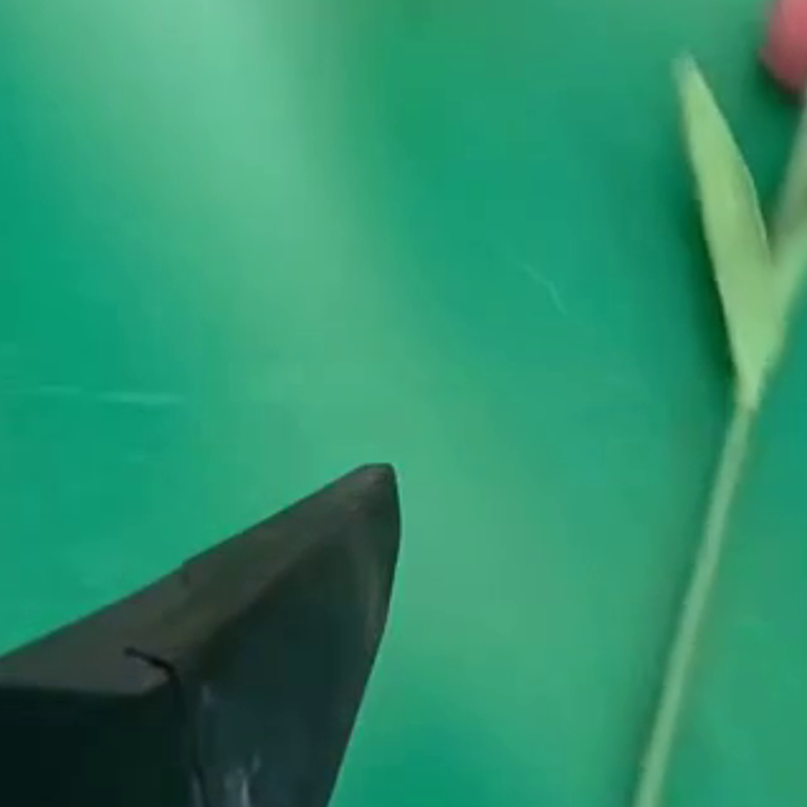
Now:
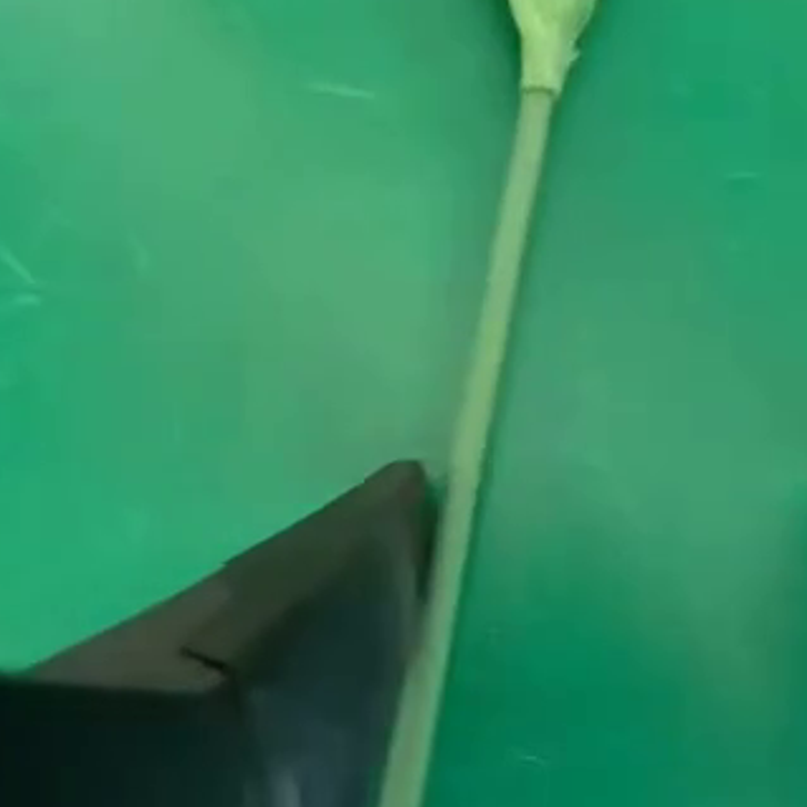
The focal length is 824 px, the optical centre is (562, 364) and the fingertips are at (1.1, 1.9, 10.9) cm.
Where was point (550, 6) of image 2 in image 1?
[755, 356]
